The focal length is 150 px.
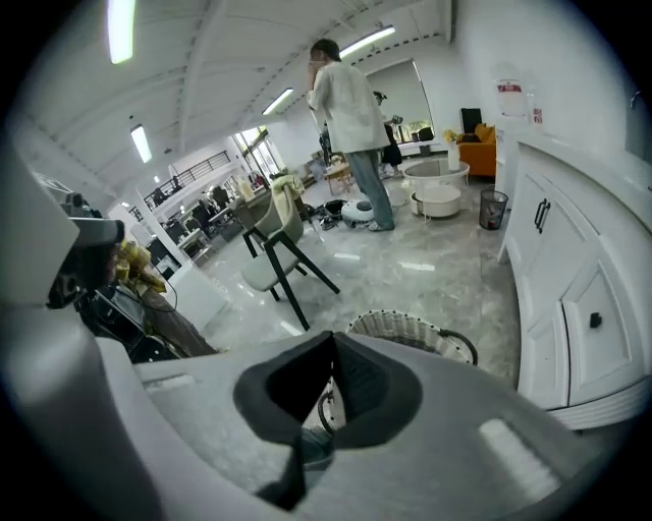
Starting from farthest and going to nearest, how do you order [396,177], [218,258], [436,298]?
[218,258]
[396,177]
[436,298]

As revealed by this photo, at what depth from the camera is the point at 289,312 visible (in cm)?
119.5

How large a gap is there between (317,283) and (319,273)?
0.380 m

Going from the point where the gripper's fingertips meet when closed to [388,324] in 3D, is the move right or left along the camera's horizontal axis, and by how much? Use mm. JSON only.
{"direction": "right", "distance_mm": 214}

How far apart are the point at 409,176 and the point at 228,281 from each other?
103.02 inches

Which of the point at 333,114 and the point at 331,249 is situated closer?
the point at 333,114

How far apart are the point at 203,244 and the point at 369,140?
475.4 cm

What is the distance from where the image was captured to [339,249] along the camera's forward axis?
1593 mm

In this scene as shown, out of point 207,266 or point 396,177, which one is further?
point 207,266

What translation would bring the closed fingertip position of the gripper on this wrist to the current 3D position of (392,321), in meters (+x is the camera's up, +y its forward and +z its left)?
(-0.162, 0.356, -0.220)

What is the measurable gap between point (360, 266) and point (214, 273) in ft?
9.215

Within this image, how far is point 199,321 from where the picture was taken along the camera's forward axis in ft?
4.501

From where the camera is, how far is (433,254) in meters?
1.049

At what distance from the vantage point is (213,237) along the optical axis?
4026mm

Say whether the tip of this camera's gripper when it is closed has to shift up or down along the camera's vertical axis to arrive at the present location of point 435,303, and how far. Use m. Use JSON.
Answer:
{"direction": "down", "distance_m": 0.230}

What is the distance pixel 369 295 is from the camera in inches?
40.41

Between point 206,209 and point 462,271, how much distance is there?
597.5 centimetres

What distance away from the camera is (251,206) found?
1680 millimetres

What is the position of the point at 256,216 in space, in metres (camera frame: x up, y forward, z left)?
(0.492, 1.788, 0.888)

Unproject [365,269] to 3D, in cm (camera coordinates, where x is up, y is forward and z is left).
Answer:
(-11.0, 123.8, -30.7)

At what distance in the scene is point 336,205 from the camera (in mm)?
2354

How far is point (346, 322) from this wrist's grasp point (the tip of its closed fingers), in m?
0.922

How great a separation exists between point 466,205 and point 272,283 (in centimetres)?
200.4

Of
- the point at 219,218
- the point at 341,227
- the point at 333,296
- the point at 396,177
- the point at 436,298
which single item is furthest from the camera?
the point at 219,218

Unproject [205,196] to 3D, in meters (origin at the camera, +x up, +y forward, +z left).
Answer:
(1.935, 4.106, 4.015)

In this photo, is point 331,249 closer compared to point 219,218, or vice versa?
point 331,249

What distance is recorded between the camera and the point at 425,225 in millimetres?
1338
